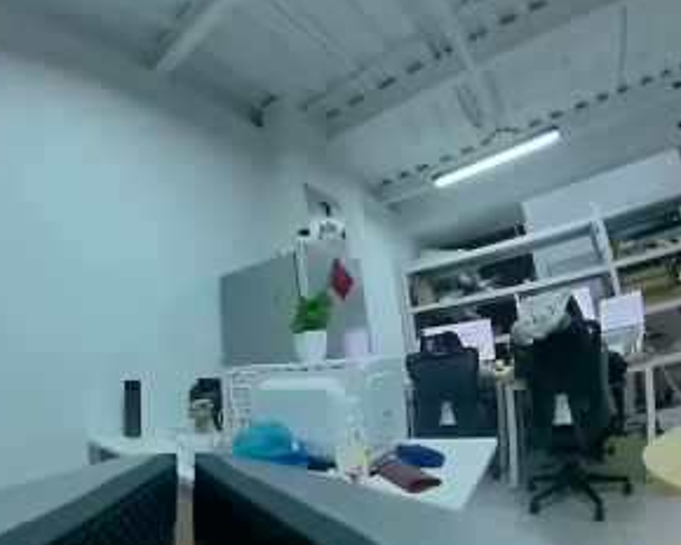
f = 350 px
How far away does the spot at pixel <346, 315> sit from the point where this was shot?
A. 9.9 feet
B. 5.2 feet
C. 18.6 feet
B.
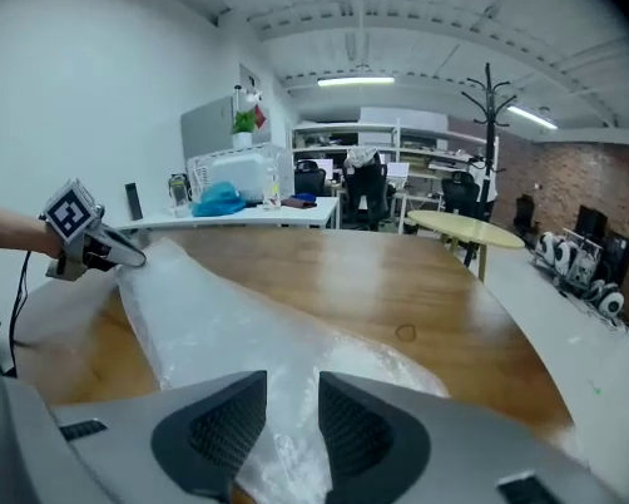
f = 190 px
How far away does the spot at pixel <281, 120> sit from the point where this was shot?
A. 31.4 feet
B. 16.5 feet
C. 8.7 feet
C.
